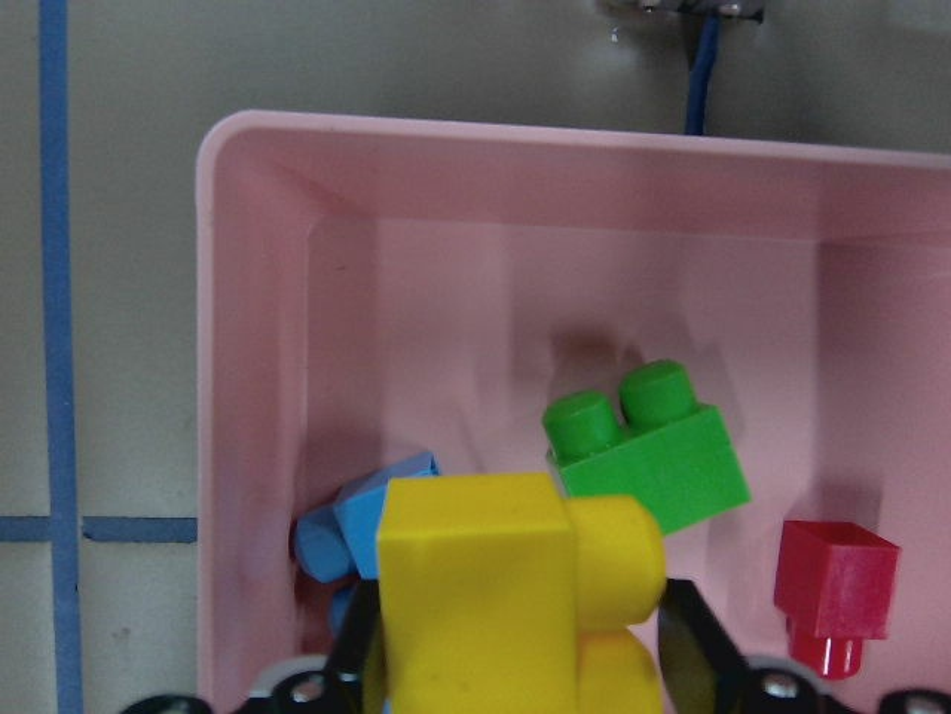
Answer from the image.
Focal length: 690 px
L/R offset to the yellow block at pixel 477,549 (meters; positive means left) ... 0.013
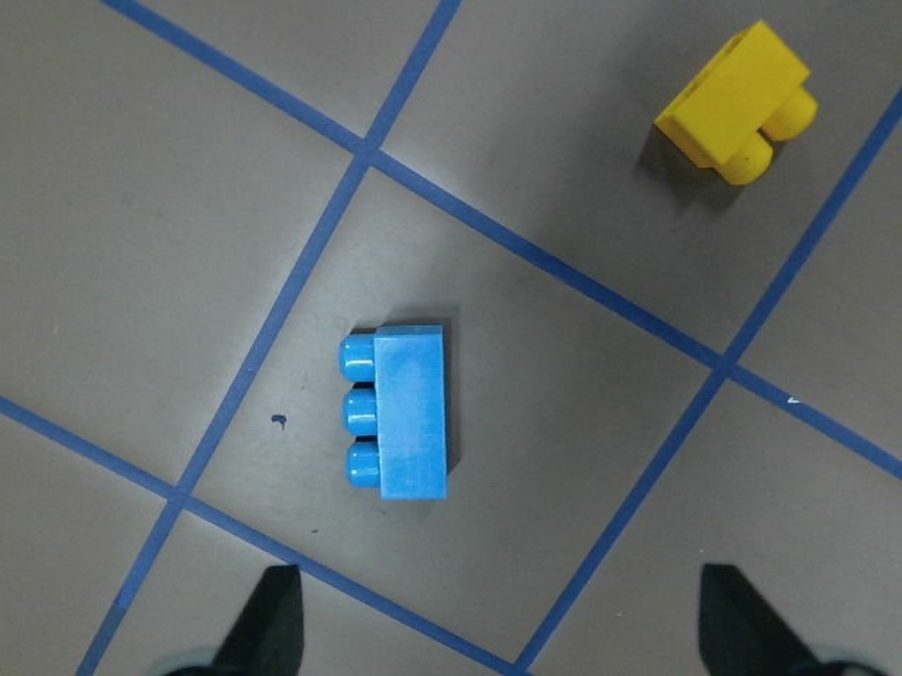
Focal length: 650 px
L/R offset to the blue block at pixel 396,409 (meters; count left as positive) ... 0.046
